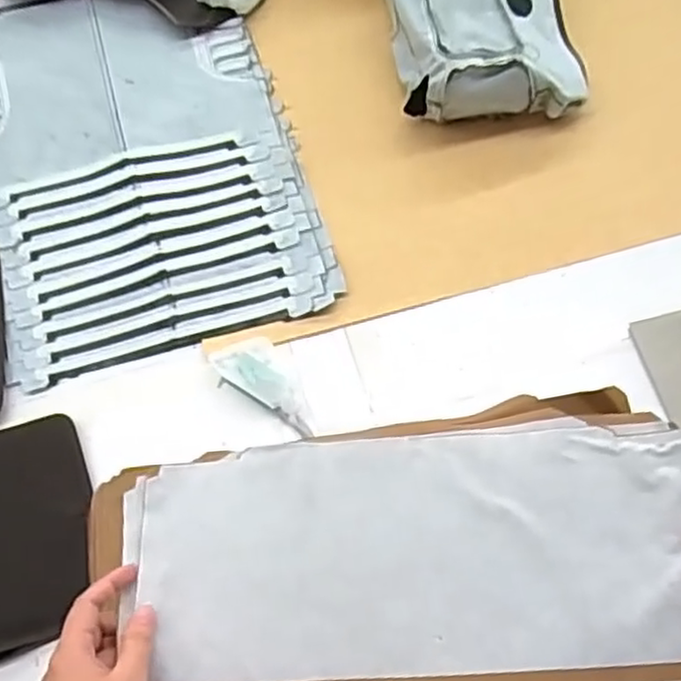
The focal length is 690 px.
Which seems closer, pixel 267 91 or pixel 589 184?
pixel 589 184

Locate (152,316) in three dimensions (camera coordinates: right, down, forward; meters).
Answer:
(-0.208, -0.024, 0.786)

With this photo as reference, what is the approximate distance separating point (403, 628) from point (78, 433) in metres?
0.43

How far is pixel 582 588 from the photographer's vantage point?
1.529ft

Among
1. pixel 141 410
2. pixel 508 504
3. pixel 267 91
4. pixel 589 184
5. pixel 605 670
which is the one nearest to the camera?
pixel 605 670

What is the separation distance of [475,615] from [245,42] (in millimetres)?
769

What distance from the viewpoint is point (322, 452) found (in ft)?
1.74

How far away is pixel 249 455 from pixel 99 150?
0.50 metres

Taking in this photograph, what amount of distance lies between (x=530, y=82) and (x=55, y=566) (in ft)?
2.40

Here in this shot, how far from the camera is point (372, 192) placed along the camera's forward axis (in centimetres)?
84.0

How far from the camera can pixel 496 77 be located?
808mm

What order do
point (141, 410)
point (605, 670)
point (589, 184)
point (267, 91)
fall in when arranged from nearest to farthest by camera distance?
point (605, 670)
point (141, 410)
point (589, 184)
point (267, 91)

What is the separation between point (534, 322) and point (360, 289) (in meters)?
0.20

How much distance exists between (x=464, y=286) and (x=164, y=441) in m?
0.37

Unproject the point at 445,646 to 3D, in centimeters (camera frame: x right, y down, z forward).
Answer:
(7.3, 21.3, 45.8)

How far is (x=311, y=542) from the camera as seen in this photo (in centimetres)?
50.2

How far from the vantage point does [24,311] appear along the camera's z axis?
79.5cm

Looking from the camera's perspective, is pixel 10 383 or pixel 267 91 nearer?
pixel 10 383

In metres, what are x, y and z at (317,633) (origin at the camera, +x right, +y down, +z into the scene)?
(-0.017, 0.209, 0.473)

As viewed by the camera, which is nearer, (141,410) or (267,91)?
(141,410)

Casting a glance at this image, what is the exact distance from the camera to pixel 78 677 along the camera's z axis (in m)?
0.40

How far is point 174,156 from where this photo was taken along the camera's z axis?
33.55 inches

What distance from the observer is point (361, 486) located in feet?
1.70
